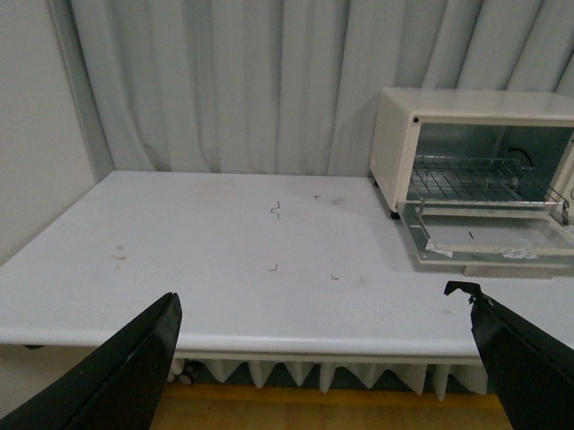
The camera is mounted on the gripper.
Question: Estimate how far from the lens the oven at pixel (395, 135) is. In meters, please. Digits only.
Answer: 0.604

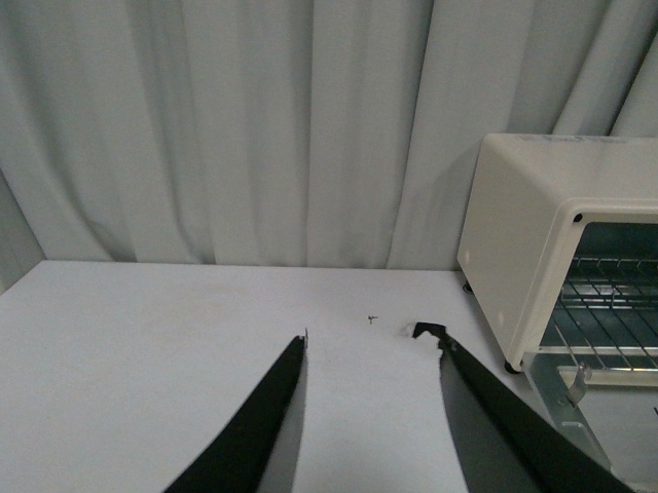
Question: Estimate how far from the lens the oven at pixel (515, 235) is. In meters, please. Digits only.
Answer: 0.404

